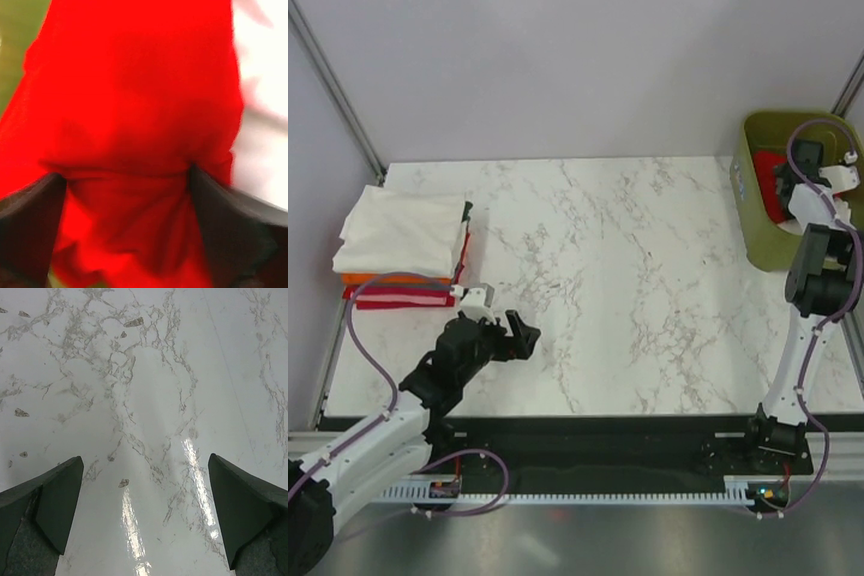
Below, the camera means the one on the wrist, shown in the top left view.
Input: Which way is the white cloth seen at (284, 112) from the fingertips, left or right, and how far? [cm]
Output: 7.5 cm right
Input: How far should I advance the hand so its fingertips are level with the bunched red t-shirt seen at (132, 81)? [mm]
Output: about 19 mm
